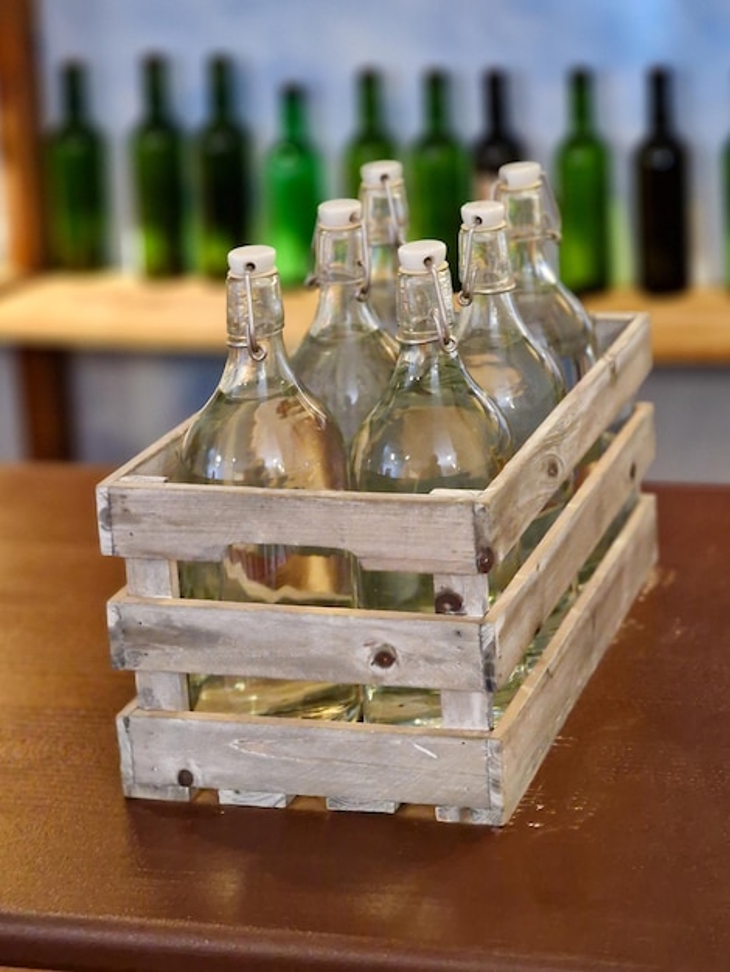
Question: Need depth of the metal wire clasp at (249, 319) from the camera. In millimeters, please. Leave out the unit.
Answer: 1615

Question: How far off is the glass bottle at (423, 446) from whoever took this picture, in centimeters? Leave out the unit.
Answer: 162.1

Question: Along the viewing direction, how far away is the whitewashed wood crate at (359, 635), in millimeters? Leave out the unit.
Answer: 1571

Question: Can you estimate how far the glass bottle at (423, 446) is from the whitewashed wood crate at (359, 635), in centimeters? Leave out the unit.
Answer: 13.0

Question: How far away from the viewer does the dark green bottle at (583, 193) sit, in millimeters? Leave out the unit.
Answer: 3519

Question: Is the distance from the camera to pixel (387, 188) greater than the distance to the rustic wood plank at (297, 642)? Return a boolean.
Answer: True

